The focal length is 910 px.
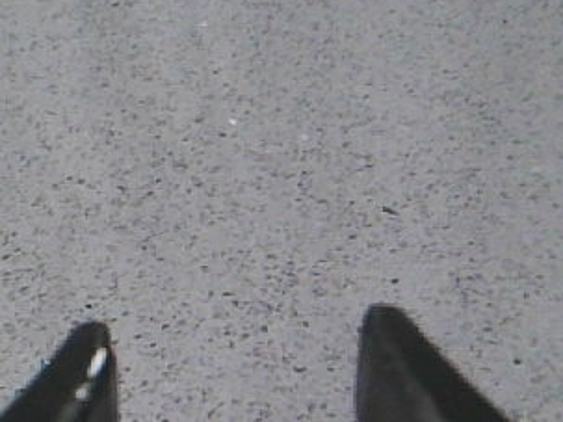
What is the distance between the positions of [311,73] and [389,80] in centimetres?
3.4

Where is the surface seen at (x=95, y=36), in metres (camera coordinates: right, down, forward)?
(-0.088, -0.083, 0.425)

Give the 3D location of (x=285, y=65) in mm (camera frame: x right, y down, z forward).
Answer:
(2, -65, 403)

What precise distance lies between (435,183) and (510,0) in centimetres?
12.9

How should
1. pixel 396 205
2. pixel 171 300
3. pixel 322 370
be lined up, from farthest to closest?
pixel 396 205
pixel 171 300
pixel 322 370

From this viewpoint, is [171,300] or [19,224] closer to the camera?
[171,300]

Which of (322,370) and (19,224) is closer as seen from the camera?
(322,370)

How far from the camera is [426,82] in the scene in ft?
1.28

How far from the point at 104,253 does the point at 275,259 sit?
0.06 metres

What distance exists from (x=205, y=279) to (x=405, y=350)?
8.82 inches

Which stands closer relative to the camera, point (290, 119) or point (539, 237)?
point (539, 237)

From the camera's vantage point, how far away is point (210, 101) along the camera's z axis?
0.39 m

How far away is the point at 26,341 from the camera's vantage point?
30.8 cm

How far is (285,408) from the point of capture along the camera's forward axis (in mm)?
287

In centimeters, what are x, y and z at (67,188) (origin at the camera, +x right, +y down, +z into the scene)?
(-8.4, -0.9, 35.6)

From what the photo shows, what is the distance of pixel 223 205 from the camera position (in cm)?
34.6

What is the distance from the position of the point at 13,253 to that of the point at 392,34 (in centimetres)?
19.6

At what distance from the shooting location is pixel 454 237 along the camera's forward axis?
332mm

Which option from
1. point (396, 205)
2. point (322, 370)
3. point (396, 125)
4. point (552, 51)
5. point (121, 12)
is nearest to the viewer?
point (322, 370)

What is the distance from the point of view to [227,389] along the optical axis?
0.29 m

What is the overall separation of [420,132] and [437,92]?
0.03 m

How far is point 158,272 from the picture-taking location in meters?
0.33

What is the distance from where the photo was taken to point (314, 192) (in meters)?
0.35
